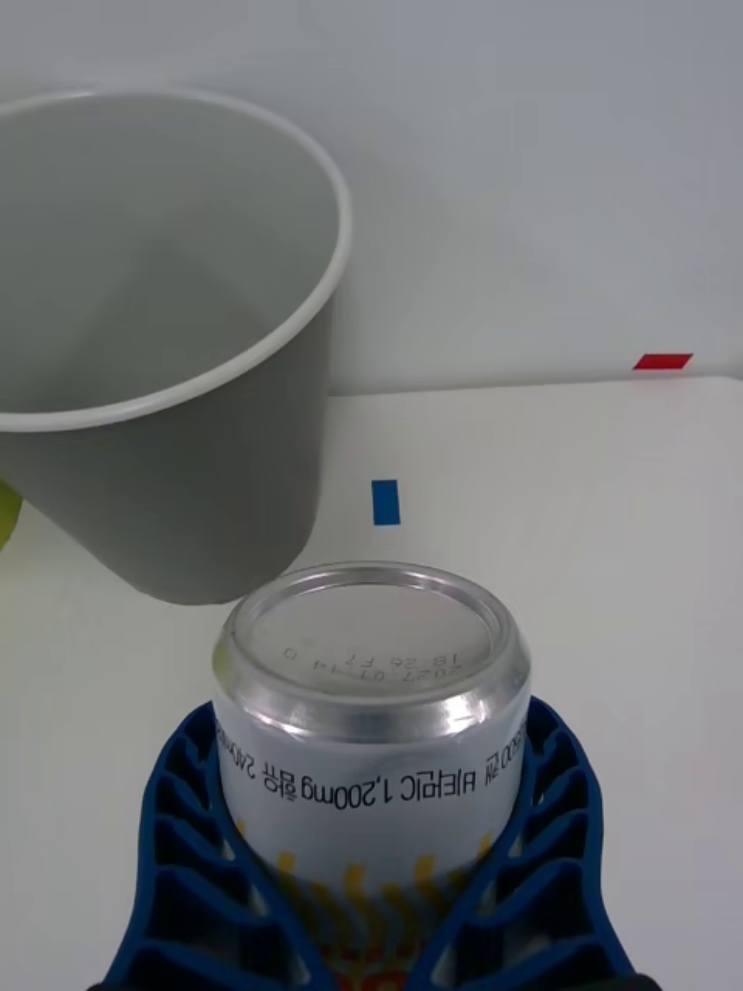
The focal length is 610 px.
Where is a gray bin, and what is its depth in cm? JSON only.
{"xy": [154, 356], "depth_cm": 42.0}
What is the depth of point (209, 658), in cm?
38.5
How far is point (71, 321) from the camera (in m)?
0.36
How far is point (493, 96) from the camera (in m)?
0.31
